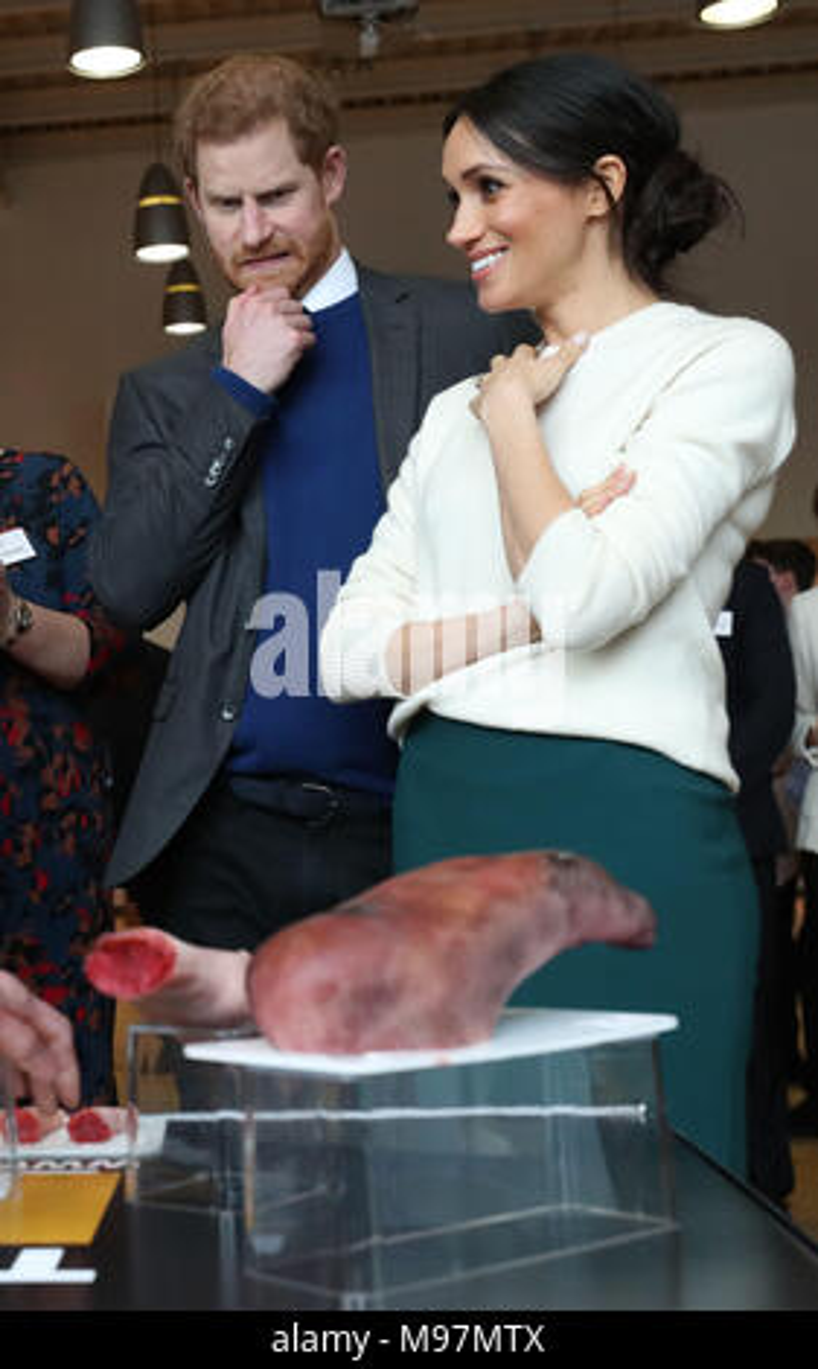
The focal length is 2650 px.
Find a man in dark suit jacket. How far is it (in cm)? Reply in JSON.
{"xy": [266, 519], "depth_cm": 304.6}
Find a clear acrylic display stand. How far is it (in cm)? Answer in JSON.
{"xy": [411, 1151], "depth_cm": 179.3}
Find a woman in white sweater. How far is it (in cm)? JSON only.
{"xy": [560, 589], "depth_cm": 242.4}
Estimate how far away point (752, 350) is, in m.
2.556
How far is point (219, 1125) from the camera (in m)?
1.953
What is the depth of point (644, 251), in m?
2.704
